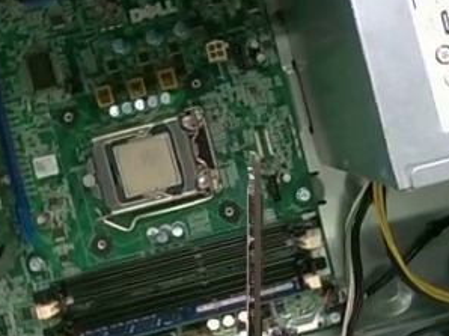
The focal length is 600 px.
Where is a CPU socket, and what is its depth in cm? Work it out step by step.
Pixel: (155, 164)
Edge pixels: (97, 178), (211, 149)
Span in the image = √((211 − 97)² + (178 − 149)²) = 118 px
Real span ≈ 6.6 cm
Depth = focal length × real span ÷ span in the image = 600 × 6.6 ÷ 118 = 33.6 cm
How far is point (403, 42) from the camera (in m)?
0.20
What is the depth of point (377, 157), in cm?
21.8
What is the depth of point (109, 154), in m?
0.33
